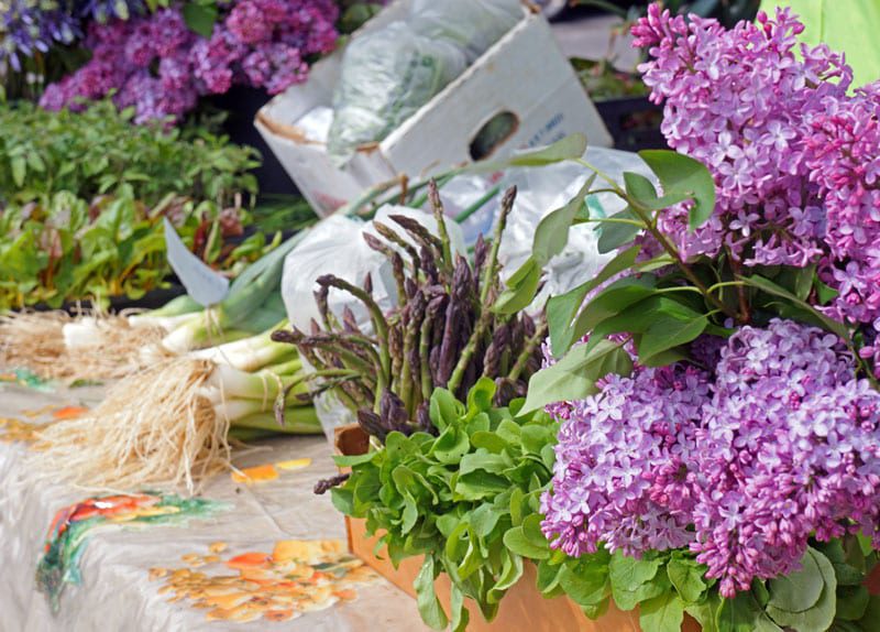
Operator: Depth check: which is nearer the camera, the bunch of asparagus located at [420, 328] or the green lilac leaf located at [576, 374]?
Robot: The green lilac leaf
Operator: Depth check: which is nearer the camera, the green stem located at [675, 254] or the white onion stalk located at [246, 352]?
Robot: The green stem
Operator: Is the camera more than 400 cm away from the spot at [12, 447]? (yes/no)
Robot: No
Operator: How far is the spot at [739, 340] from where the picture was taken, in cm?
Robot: 93.8 cm
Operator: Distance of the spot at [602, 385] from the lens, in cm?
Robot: 95.9 cm
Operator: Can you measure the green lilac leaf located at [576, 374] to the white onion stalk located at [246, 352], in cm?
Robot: 74.2 cm
